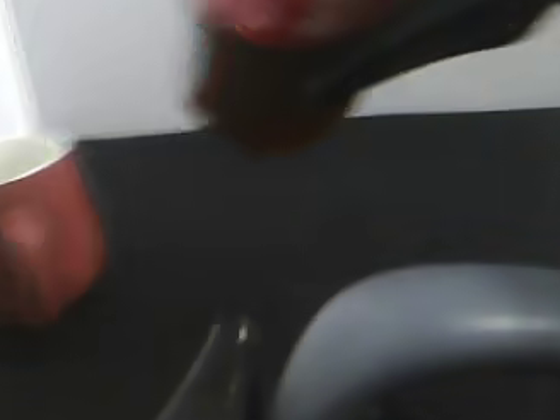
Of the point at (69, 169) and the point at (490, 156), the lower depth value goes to the point at (69, 169).
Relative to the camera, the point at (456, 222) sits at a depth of 49cm.
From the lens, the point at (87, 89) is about 68cm away.
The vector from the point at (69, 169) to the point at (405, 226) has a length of 19cm.
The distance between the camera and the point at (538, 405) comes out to 34cm.
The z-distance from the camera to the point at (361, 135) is 63cm.
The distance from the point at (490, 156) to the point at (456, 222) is 10cm.
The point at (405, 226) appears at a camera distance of 49cm.
